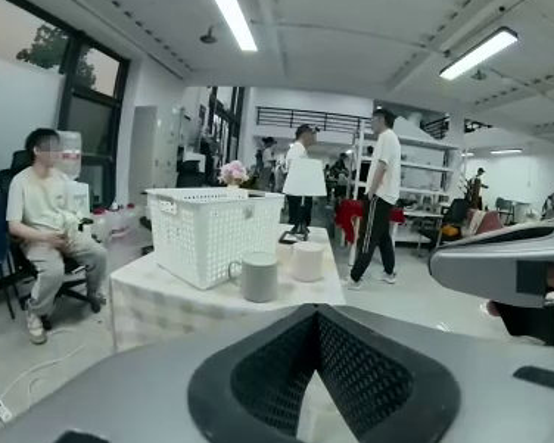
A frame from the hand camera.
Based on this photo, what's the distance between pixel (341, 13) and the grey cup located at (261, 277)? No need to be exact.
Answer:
approximately 9 feet
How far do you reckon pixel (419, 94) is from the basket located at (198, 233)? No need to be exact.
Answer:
approximately 15 feet
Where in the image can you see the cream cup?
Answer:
(310, 262)
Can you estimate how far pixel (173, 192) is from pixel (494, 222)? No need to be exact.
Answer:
approximately 12 feet
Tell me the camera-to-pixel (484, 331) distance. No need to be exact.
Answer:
approximately 4 feet
